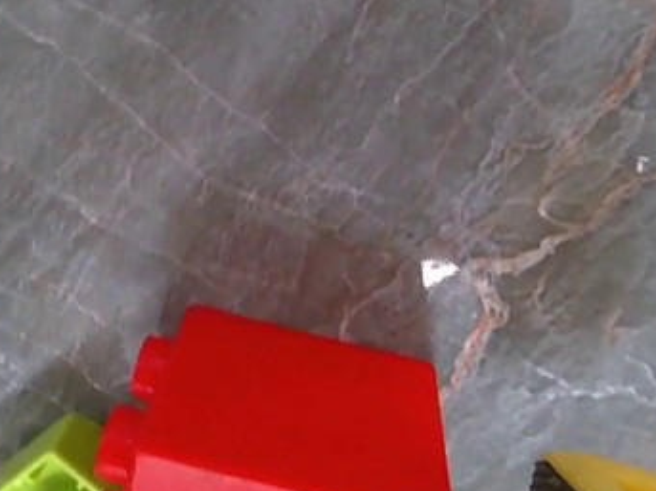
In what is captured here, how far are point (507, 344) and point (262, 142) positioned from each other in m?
0.046

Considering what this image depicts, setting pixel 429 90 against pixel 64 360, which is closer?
pixel 429 90

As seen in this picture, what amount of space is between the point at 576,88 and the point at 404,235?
29 millimetres

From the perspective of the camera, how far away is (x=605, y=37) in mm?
91

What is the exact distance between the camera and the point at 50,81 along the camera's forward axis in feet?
0.319

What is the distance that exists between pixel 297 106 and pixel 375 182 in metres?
0.015

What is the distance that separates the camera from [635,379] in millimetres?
114

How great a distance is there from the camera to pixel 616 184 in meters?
0.100

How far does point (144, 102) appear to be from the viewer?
0.098 meters

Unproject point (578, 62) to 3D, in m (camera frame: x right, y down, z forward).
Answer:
(0.030, -0.022, 0.093)

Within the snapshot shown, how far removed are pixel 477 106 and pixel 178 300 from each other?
0.052 metres

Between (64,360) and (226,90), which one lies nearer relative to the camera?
(226,90)

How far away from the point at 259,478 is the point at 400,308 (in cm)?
3.5

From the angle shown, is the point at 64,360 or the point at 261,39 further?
the point at 64,360

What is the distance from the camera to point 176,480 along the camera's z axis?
0.286 ft

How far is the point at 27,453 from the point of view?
0.390ft

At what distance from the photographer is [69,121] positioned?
10.0 centimetres

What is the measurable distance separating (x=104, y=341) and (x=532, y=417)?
0.067m

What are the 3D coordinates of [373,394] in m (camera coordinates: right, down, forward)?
(0.006, 0.020, 0.104)

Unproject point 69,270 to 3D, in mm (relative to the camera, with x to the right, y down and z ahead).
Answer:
(-39, 4, 111)

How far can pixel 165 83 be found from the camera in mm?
97
